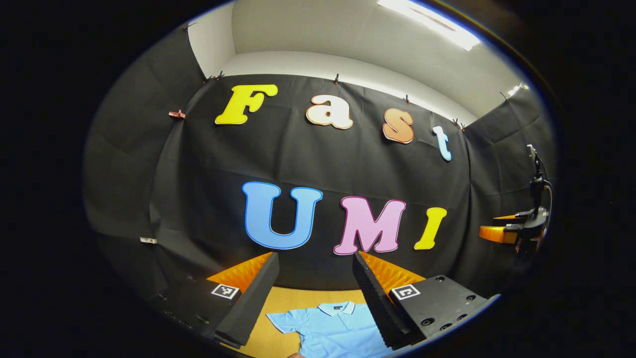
the black cloth wall located at (318, 169) distance from viewpoint: 27 in.
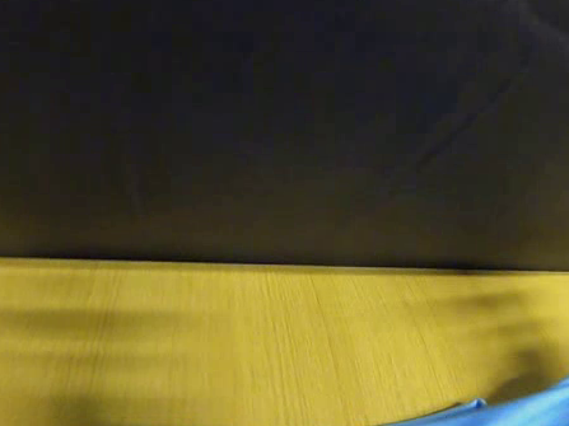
the wooden table located at (167, 342) distance from viewpoint: 10 in.
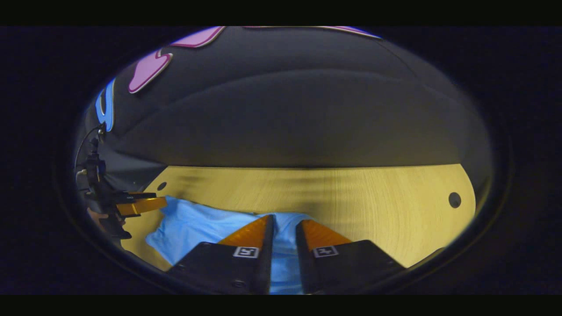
the spot at pixel (347, 188) distance from viewpoint: 10 in.
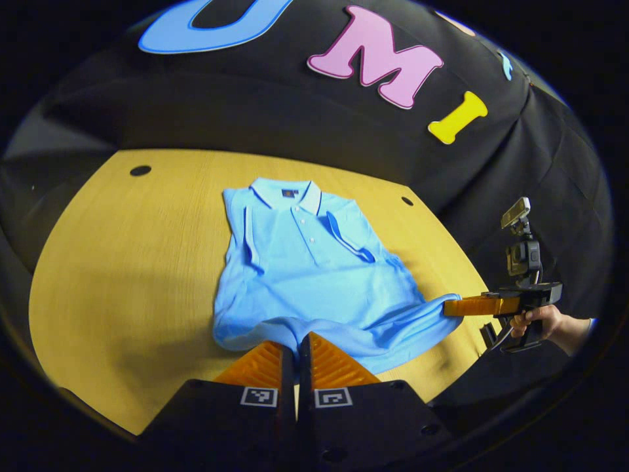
the wooden table located at (130, 262) distance from viewpoint: 8 in.
